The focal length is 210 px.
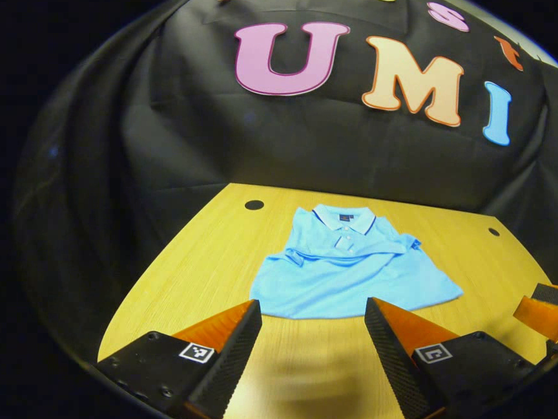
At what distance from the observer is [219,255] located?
0.383 metres

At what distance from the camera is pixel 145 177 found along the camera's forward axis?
61.3 centimetres

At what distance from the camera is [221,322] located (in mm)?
109

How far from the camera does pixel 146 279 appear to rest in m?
0.307

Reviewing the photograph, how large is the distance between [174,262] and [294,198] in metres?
0.374

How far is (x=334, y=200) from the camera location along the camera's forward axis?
0.590 metres

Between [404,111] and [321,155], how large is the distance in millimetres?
282

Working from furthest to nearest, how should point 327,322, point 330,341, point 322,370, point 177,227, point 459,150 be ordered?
1. point 177,227
2. point 459,150
3. point 327,322
4. point 330,341
5. point 322,370

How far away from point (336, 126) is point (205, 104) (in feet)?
1.299

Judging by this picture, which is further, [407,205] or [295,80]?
[407,205]

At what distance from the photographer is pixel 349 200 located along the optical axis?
592 millimetres

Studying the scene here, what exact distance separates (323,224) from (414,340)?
0.405 metres

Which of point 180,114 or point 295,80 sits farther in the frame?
point 180,114

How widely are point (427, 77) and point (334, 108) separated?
0.996ft

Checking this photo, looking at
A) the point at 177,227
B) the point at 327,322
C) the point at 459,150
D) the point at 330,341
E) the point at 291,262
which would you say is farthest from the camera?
the point at 177,227

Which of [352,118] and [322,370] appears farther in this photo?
[352,118]

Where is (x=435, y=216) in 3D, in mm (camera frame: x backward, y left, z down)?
(-510, -485, 19)

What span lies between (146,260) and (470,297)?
1.038 m

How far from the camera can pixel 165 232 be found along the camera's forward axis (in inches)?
28.70

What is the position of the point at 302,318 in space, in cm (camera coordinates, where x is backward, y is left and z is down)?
(-26.1, -2.8, 17.9)

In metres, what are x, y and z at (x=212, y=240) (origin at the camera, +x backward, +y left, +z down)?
(-0.419, 0.142, 0.073)

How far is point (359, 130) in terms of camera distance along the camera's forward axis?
1.617ft

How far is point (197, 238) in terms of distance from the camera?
16.62 inches
